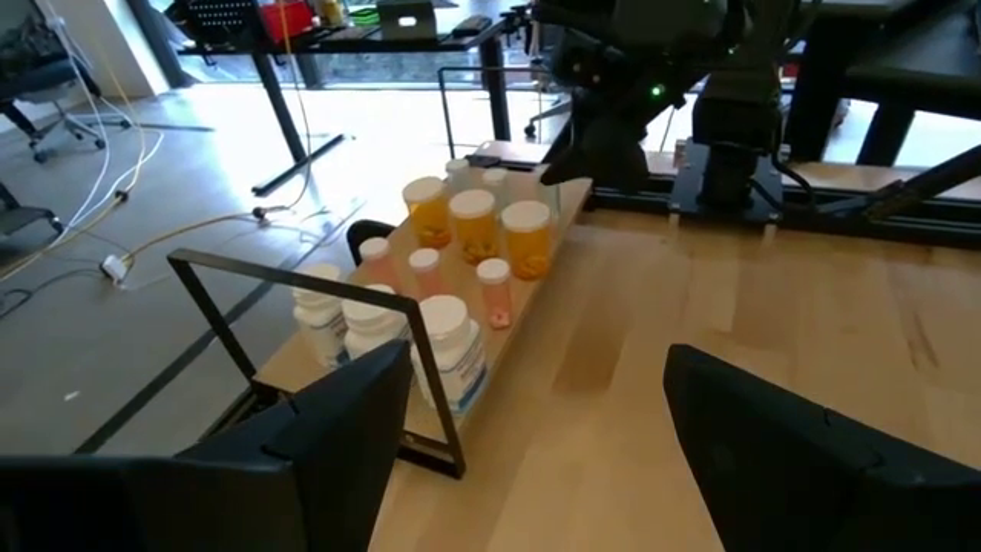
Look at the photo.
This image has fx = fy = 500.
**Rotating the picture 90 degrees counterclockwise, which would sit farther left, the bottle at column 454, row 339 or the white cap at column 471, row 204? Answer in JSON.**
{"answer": "the white cap"}

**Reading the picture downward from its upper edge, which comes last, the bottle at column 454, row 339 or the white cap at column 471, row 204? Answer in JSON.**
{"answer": "the bottle"}

